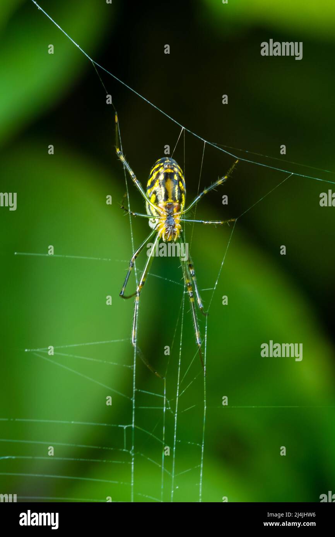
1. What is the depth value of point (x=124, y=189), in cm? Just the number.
14.8
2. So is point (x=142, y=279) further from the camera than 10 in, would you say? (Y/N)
N
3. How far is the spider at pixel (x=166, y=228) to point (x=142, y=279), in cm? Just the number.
1.6
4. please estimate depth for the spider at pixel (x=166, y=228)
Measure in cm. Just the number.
15.2
